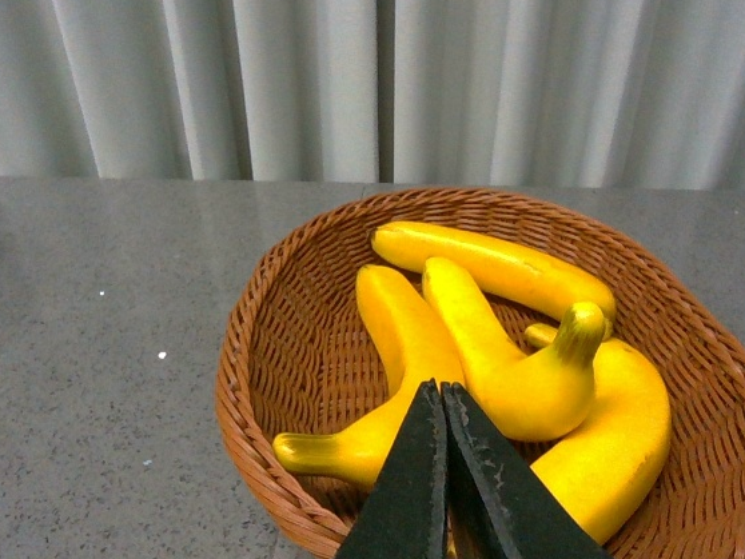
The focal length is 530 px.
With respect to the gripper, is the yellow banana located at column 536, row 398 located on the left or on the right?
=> Easy: right.
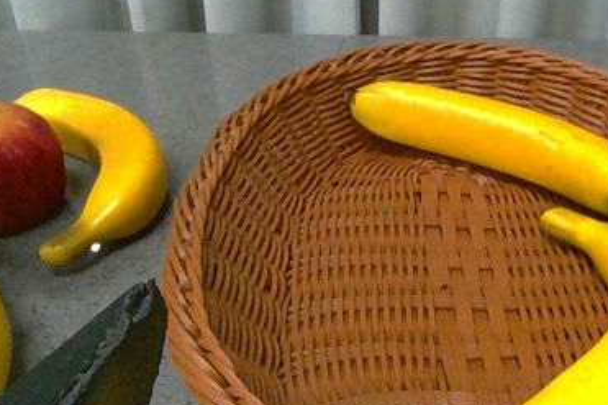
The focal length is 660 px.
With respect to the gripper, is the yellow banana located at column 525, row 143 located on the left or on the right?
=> Easy: right.
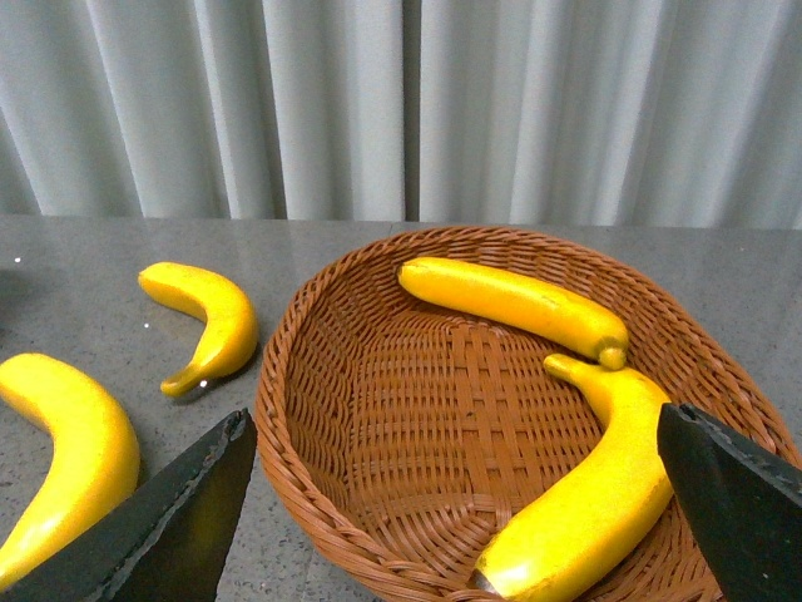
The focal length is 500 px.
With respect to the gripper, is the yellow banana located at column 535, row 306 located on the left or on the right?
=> Easy: right.
